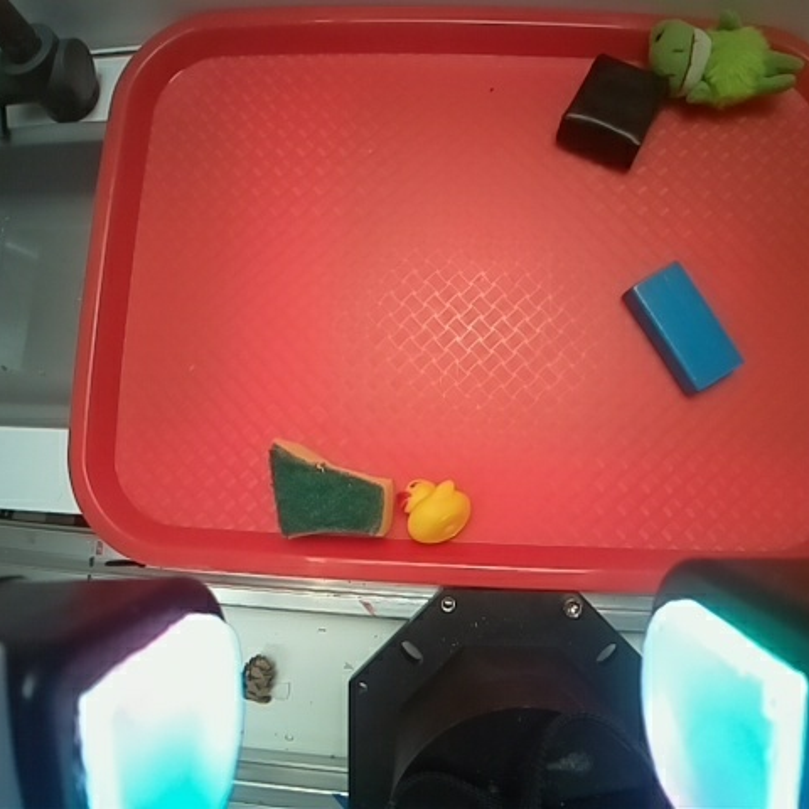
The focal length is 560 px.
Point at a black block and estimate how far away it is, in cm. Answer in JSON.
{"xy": [612, 112], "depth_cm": 27.7}
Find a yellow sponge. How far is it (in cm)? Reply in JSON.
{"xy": [329, 494], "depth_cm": 25.7}
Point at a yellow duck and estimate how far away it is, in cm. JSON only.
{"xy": [435, 511], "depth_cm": 25.9}
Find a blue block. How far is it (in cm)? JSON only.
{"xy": [685, 329], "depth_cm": 27.2}
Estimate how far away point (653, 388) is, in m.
0.282
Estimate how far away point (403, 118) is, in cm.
30.2
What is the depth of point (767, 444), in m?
0.277
